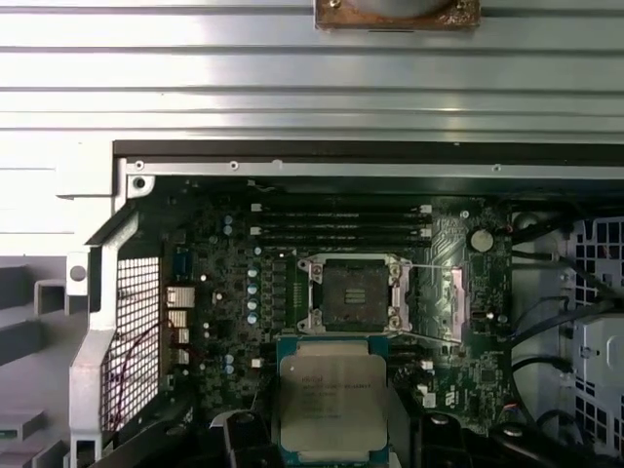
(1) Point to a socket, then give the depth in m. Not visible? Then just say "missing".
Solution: (353, 295), 0.348m
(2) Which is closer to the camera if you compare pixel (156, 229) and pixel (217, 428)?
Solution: I'd say pixel (217, 428).
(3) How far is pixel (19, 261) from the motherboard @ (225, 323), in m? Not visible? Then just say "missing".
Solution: roughly 0.213m
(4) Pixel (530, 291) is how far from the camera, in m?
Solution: 0.361m or so.
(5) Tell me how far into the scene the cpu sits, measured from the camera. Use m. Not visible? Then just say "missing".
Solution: Close to 0.153m.
